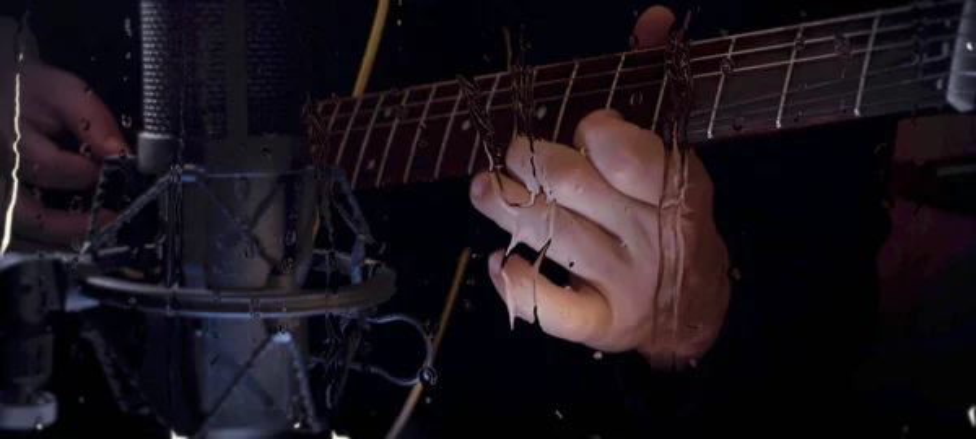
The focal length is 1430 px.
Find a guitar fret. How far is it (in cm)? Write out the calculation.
Position in the image: (866, 62)
Edge pixels: (854, 114), (879, 12)
Size in the image = sqrt((879 - 854)**2 + (114 - 12)**2) = 105 px
Real size ~ 4.5 cm
Distance from the camera = focal length * real size / size in the image = 1430 * 4.5 / 105 = 61.3 cm
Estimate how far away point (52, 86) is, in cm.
73.3
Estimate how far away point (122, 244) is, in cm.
71.5
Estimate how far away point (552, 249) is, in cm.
67.2
